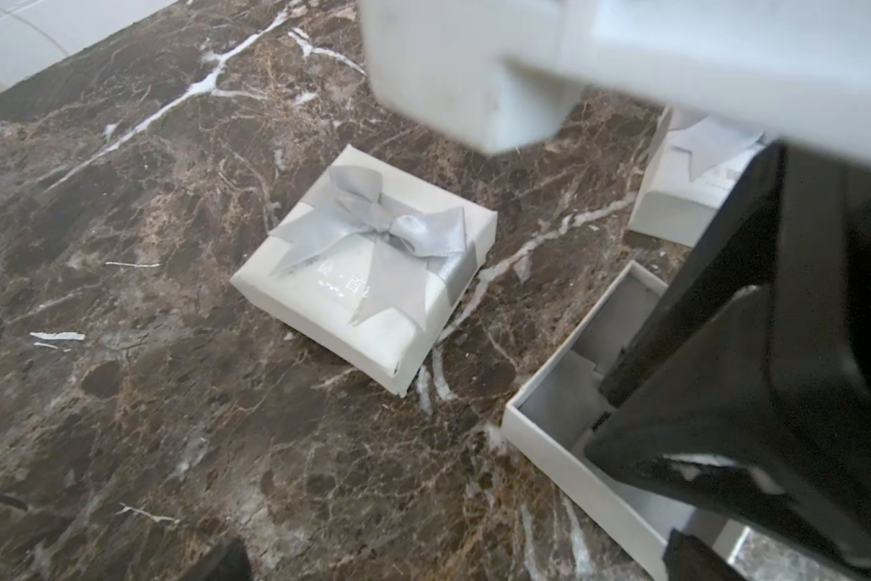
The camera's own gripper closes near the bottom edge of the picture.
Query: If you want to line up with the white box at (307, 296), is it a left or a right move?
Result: left
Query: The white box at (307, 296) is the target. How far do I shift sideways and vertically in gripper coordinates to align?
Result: left by 0.053 m, up by 0.029 m
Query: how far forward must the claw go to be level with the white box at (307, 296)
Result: 0.074 m
